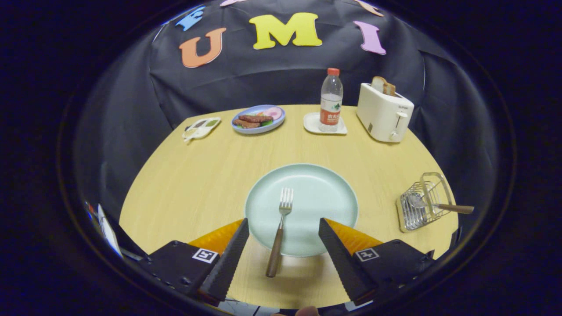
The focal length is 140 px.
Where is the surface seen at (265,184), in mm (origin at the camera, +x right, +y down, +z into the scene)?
(-40, 54, 281)

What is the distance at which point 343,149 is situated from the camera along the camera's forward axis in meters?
0.372

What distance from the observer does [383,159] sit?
0.323 metres

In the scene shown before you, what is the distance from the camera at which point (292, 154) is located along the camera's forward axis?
37.4cm

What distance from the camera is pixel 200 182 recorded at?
32.6cm

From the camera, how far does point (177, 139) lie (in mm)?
516

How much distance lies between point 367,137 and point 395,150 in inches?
4.39

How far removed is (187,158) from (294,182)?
0.379 meters

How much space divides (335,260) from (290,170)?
236mm

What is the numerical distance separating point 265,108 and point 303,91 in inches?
10.44

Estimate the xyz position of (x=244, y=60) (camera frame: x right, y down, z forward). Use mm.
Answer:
(-210, -601, 525)

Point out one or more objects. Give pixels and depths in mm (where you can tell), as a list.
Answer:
- wire cutlery holder (423, 202)
- fork (281, 228): 202 mm
- small white sauce dish (201, 128): 508 mm
- pale green plate (320, 188): 277 mm
- water bottle (331, 101)
- white toaster (384, 112): 301 mm

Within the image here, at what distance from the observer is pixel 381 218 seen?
210 millimetres

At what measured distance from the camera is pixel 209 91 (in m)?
0.642

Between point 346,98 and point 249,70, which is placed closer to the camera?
point 249,70

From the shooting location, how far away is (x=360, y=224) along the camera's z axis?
0.697 ft

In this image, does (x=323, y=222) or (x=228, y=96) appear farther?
(x=228, y=96)

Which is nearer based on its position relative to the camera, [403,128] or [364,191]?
[364,191]
